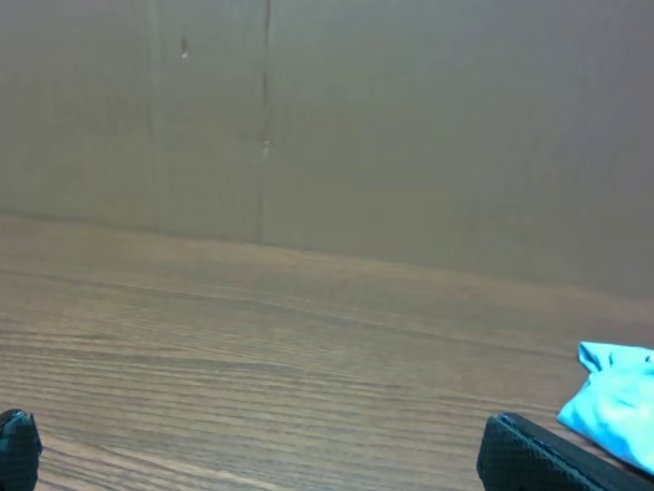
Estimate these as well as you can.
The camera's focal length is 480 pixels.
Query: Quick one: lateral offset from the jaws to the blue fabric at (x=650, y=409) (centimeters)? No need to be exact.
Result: It's 28 centimetres to the right.
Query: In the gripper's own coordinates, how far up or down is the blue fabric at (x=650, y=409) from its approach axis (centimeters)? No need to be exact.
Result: Move the gripper 16 centimetres down.
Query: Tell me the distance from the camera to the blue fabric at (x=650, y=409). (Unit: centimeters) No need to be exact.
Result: The depth is 33 centimetres.
